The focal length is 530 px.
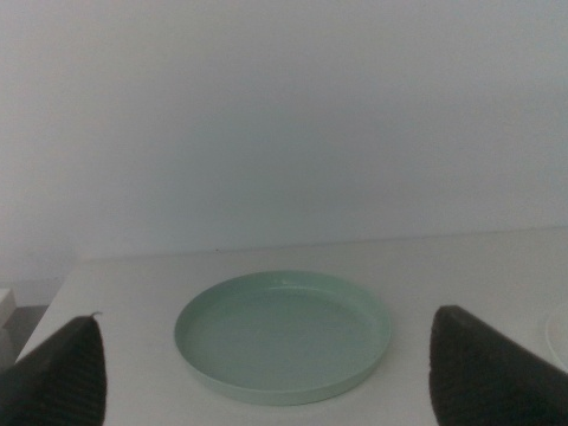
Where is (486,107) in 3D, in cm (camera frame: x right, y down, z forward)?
(22.5, -11.8, 61.1)

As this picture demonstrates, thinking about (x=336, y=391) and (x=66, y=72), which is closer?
(x=336, y=391)

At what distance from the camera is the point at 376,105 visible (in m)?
0.600

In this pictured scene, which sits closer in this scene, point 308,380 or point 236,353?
point 308,380

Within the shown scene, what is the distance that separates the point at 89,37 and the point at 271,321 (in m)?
0.343

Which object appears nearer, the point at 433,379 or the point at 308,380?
the point at 433,379

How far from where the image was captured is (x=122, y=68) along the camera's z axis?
1.838 ft

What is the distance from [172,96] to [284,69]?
0.409ft

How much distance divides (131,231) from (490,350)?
1.898ft

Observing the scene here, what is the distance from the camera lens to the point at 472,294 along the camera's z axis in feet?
1.733

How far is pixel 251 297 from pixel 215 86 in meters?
0.228

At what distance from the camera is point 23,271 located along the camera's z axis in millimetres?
640

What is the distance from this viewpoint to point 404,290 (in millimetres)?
542

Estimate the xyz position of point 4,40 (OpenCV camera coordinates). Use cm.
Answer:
(-28.7, -17.7, 54.0)

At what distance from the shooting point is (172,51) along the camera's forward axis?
558 mm

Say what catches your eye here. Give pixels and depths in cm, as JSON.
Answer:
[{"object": "green bowl", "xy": [283, 335], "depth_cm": 47.2}]

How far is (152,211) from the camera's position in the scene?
624 mm

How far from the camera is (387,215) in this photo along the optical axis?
0.653 meters
